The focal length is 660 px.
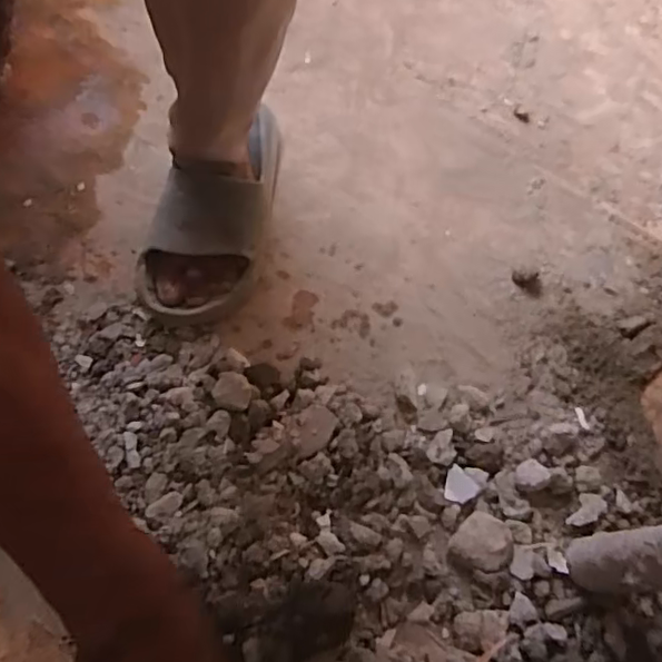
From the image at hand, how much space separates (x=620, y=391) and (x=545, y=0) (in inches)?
21.62

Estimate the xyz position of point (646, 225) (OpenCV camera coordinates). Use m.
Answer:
(0.355, -0.120, 0.753)

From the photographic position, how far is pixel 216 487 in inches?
22.22

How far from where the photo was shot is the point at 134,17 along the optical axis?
770 mm

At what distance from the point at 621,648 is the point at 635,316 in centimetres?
31.1

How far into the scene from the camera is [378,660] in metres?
0.53

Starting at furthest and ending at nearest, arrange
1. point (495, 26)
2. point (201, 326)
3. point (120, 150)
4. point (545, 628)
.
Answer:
point (495, 26)
point (120, 150)
point (201, 326)
point (545, 628)

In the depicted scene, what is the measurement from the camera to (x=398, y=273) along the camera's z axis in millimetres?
685

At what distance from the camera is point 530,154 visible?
0.77 m

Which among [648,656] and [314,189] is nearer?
[648,656]

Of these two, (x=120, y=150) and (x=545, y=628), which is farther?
(x=120, y=150)

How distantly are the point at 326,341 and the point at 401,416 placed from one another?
10.1cm

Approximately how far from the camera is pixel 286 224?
695mm

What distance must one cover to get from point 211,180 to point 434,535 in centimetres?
37.8

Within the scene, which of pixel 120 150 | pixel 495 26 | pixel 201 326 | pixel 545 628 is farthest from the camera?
pixel 495 26

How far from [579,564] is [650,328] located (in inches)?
10.12

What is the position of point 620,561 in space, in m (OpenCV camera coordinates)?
(0.210, 0.166, 0.499)

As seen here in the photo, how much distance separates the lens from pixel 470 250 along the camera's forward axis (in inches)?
27.88

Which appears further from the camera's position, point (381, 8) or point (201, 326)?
point (381, 8)

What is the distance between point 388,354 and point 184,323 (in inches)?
7.92

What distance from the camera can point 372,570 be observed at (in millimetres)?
562

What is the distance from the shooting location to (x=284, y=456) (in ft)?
1.89

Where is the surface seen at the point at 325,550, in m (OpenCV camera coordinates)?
(-0.005, 0.181, 0.557)
